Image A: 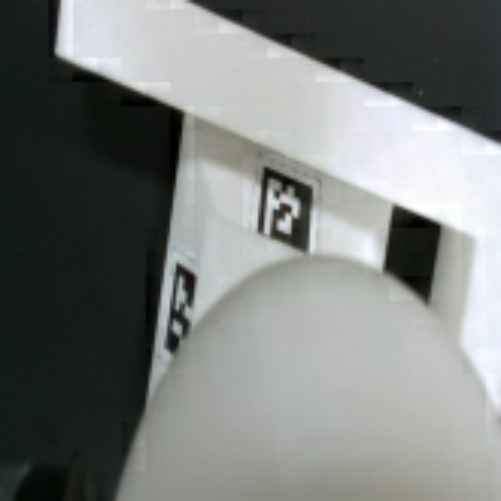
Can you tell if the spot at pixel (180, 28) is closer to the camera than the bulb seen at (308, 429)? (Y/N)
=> N
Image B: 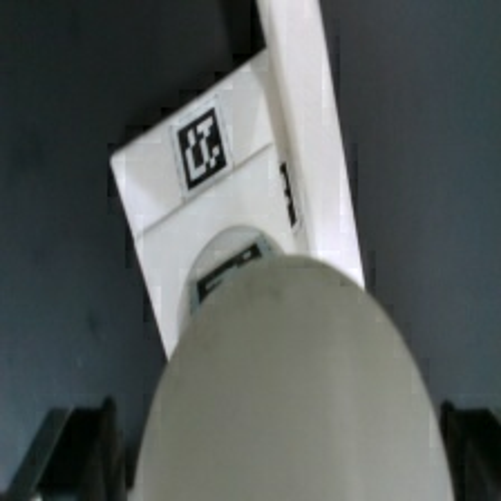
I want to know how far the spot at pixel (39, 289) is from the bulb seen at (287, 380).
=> 6.8 inches
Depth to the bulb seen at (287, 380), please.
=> 2.5 inches
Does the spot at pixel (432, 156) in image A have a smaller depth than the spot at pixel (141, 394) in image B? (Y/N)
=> Y
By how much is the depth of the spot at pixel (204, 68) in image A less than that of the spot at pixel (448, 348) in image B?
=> 2.8 inches
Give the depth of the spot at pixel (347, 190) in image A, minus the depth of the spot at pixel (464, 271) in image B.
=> -1.6 inches
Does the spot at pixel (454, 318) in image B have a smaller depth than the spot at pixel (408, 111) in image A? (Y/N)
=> N
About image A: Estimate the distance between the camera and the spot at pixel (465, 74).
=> 7.7 inches
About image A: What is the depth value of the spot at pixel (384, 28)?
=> 7.6 inches
